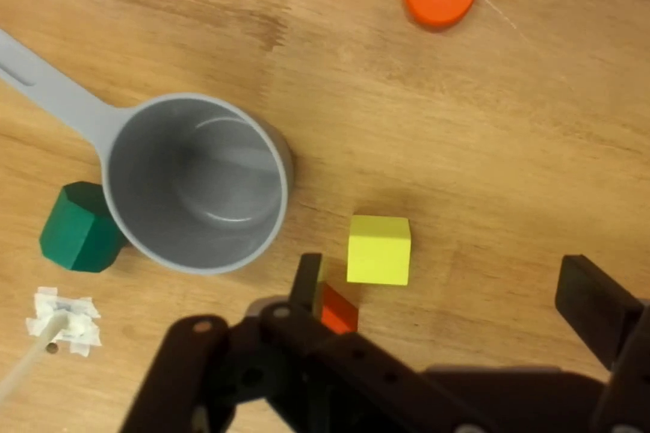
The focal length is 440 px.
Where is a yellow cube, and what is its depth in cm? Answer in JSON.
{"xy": [379, 249], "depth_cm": 23.9}
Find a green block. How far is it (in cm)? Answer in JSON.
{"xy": [80, 231], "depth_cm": 23.4}
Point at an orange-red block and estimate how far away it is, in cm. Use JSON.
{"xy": [339, 312], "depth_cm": 25.8}
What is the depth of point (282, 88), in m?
0.249
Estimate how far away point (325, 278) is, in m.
0.277
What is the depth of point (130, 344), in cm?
29.3
